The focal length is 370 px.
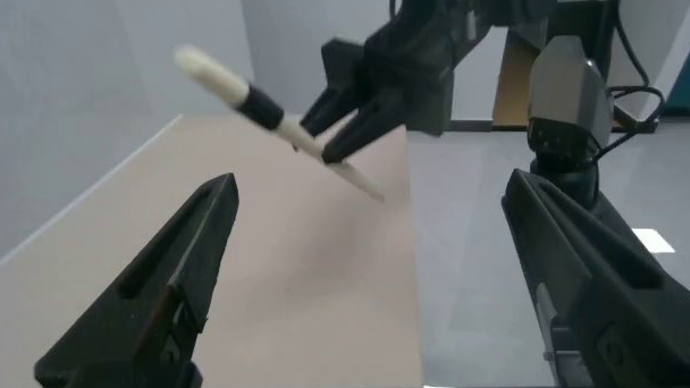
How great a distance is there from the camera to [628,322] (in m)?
0.073

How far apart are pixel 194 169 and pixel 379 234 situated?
42.0 centimetres

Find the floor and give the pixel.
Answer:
(468, 242)

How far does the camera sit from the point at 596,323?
0.272ft

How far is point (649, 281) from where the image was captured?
79 mm

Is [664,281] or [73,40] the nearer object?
[664,281]

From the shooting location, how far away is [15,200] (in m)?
0.575

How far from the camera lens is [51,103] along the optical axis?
634 millimetres

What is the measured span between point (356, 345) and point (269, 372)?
3.93 inches

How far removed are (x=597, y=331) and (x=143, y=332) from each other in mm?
96

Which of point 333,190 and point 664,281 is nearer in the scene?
point 664,281

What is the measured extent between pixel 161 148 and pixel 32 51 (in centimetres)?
29.3

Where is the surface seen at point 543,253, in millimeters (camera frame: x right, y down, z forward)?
(57, 17, 105)

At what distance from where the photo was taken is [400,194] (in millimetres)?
679

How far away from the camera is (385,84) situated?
322mm

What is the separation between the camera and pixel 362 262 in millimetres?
535

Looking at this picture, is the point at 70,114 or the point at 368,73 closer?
the point at 368,73

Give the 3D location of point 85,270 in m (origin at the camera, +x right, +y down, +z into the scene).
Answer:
(-0.367, 0.109, 0.526)
